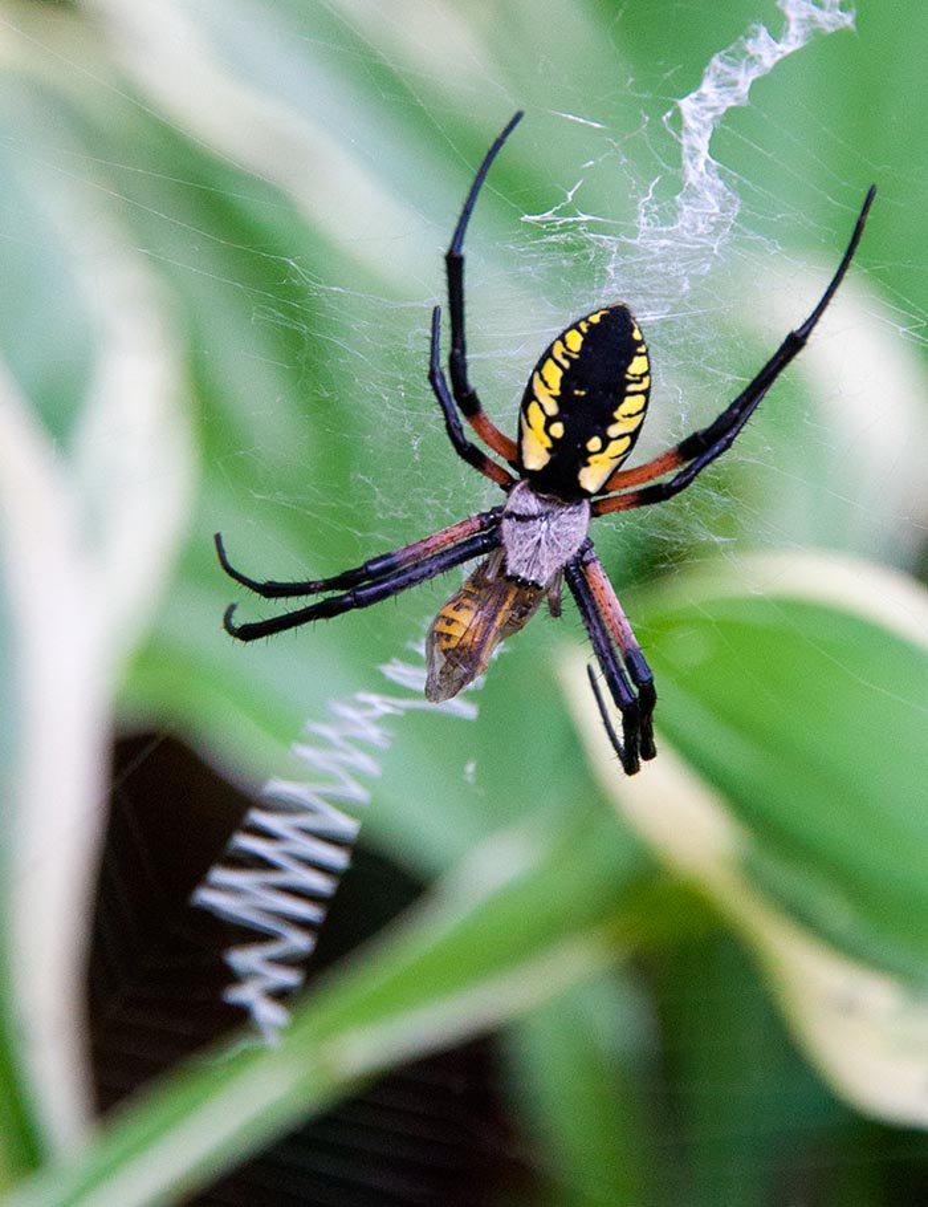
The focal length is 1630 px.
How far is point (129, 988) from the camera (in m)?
0.169
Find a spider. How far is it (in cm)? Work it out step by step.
Position in the image: (540, 499)
Edge pixels: (428, 695), (869, 191)
Apparent size = √((869 - 428)² + (695 - 191)²) = 670 px
Real size ≈ 5.2 cm
Depth = focal length × real size / apparent size = 1630 × 5.2 / 670 = 12.7 cm
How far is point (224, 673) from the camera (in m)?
0.147
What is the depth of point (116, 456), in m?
0.147
